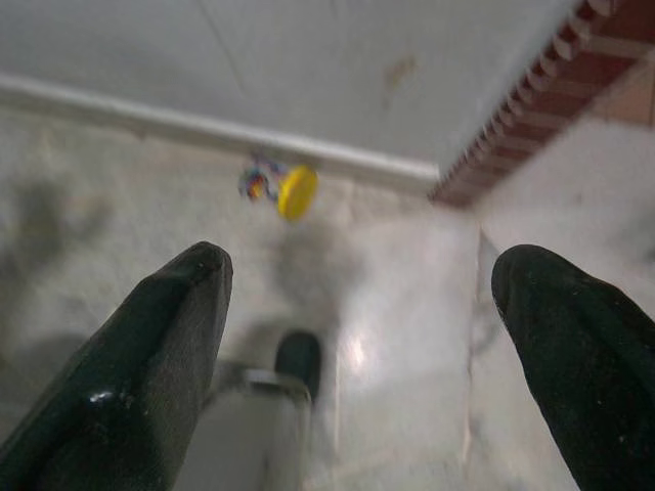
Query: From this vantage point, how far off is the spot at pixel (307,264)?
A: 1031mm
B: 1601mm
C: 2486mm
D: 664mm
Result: D: 664mm
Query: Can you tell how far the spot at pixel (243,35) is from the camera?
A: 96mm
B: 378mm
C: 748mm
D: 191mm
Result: B: 378mm
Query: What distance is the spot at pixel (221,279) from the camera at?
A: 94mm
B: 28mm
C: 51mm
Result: A: 94mm
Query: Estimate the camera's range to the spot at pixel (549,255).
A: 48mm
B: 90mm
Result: B: 90mm
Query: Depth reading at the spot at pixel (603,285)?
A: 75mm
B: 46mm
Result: A: 75mm
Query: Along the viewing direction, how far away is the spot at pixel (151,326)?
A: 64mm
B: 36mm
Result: A: 64mm
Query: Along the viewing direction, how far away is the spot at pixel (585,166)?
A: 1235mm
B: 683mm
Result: B: 683mm
